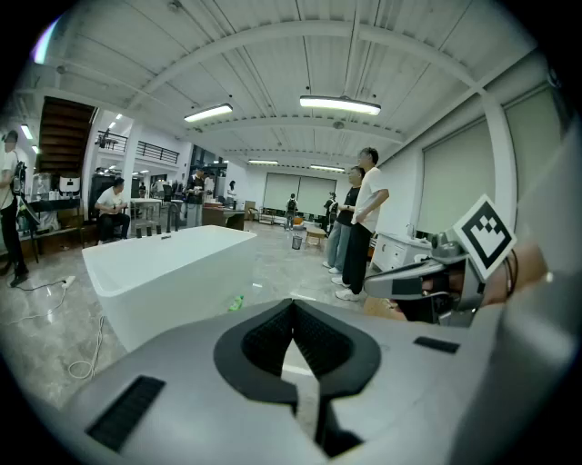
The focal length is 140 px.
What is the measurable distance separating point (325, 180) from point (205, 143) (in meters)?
4.57

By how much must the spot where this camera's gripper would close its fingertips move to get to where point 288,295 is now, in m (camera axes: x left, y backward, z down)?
(0.026, -1.355, 0.657)

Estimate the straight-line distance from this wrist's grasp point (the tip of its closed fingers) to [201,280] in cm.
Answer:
94.5

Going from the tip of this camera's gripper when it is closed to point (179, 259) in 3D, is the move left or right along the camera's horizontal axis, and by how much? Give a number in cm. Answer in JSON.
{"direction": "left", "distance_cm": 68.6}

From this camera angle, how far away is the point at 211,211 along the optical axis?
2.19 meters

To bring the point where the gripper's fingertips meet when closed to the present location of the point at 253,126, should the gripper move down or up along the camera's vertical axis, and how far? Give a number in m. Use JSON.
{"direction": "up", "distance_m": 2.499}

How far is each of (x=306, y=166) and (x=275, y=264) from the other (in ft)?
13.70

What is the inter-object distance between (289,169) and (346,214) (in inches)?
156.24

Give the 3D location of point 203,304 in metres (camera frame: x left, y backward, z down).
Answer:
(0.629, -0.830, 0.522)

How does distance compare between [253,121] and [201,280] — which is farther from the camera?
[253,121]

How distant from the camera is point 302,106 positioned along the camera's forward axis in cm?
207.9

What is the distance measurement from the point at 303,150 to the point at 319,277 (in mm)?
4109

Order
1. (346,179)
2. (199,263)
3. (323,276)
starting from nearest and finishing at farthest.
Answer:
(199,263)
(323,276)
(346,179)

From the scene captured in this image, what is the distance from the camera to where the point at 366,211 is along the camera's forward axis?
1.24m

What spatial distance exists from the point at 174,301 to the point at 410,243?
2.51m

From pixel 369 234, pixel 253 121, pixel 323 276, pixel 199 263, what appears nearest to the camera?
pixel 199 263

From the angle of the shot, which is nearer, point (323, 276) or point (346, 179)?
point (323, 276)

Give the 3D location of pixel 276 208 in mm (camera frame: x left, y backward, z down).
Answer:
(545, -5488, -985)

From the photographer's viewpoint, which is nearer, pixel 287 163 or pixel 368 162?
pixel 368 162

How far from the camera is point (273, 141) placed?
12.465 feet

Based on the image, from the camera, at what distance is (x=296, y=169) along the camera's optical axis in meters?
5.12

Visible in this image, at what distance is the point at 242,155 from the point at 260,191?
1.60m

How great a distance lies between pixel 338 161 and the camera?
426.0 centimetres

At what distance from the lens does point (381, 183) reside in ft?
3.84

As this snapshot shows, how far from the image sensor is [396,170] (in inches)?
107.72

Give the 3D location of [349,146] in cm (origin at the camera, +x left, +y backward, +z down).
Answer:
(-170.6, -340.4, -248.6)

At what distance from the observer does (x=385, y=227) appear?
304.2cm
